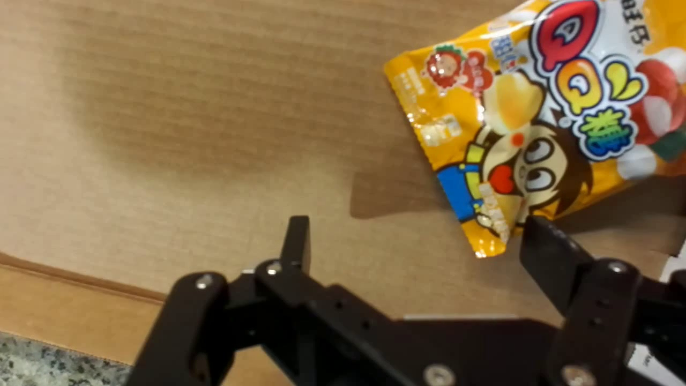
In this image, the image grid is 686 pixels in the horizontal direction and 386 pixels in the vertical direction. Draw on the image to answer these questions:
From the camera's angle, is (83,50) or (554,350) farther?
(83,50)

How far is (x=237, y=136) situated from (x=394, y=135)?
7.4 cm

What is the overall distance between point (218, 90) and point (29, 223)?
13.5 cm

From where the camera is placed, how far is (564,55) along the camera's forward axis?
0.15 m

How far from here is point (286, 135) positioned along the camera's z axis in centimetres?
18.2

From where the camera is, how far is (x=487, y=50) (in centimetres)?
14.9

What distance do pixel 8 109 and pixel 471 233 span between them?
235 mm

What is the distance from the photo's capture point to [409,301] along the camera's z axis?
0.20 metres

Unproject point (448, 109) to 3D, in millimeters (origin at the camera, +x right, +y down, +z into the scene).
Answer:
(41, -34, 158)

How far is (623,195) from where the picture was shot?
17.0 centimetres

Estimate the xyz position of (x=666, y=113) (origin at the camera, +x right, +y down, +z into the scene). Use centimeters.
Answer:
(11.7, -2.9, 14.3)

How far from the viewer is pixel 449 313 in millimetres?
194

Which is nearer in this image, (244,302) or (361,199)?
(244,302)

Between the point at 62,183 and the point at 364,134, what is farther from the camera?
the point at 62,183

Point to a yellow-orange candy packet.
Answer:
[536, 123]

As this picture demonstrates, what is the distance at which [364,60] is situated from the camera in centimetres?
16.9

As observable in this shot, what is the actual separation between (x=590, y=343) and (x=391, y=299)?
0.12 m

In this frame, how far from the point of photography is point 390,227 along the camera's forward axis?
0.19m
